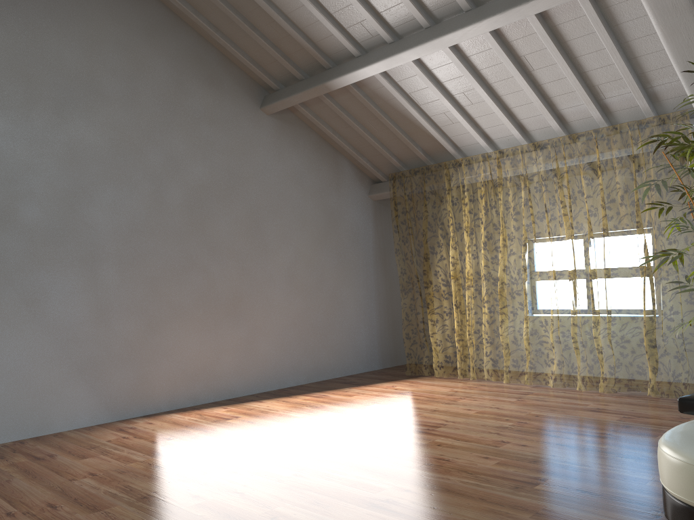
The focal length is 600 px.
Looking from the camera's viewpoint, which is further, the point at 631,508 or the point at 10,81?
the point at 10,81

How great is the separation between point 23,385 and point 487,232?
1287 cm

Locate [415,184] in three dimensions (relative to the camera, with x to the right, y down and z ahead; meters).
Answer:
(2.03, -2.23, 17.76)

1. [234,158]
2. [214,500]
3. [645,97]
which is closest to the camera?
[214,500]

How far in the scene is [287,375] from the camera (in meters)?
7.00

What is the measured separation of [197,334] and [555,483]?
3978 mm

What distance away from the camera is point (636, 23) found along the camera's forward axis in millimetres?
4812

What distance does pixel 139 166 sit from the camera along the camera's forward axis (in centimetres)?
587

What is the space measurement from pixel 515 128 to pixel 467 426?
10.7 feet

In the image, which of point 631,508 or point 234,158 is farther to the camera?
point 234,158

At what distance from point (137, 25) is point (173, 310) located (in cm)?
285

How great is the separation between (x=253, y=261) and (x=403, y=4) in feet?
10.2

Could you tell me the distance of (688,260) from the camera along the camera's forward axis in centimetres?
1186

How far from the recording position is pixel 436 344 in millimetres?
25531

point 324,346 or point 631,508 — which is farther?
point 324,346

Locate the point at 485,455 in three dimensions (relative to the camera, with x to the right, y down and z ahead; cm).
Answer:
(90, 127, 391)

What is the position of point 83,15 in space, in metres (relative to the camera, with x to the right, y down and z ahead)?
(-2.45, -2.26, 5.57)

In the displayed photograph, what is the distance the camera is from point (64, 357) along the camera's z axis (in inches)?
207

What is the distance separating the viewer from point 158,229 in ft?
19.6

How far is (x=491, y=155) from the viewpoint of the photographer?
15.5 m

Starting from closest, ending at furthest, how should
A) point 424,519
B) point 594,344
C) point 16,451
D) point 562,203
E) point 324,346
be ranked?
point 424,519
point 16,451
point 324,346
point 594,344
point 562,203

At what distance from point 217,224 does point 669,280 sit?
936cm

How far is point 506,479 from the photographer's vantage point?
3427mm
